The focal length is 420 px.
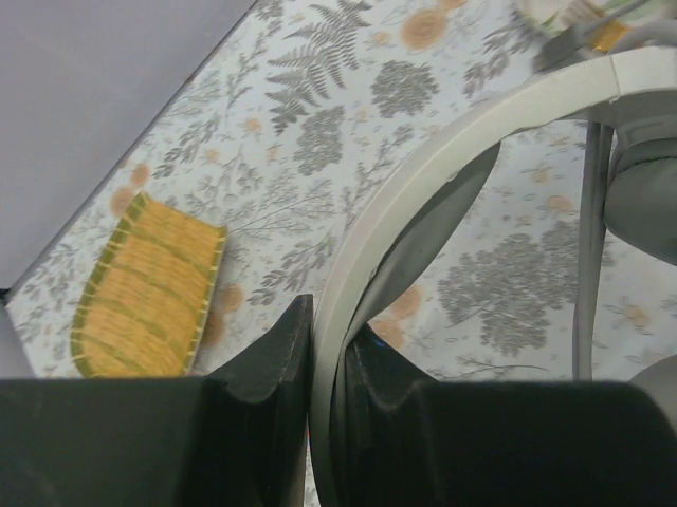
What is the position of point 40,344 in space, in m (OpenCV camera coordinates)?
(-0.370, 0.112, 0.524)

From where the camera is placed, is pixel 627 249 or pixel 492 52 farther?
pixel 492 52

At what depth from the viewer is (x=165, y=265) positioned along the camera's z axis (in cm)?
44.2

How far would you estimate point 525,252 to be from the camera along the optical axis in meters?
0.325

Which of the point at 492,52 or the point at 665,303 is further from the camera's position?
the point at 492,52

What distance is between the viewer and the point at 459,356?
0.333m

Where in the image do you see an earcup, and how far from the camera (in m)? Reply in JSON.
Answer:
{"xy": [645, 185], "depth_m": 0.120}

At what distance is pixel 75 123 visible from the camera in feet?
1.531

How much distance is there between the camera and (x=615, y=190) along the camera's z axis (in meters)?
0.130

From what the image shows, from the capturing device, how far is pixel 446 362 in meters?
0.336

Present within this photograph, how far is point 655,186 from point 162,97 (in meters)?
0.519

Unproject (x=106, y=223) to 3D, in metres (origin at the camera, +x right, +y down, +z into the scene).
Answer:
(-0.276, -0.042, 0.508)

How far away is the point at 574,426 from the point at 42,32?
1.667 ft

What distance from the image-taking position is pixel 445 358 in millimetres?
337

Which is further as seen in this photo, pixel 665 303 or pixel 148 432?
pixel 665 303

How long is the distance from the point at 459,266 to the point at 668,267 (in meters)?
0.142

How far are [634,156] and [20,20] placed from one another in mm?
480

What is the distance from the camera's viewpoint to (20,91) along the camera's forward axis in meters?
0.410
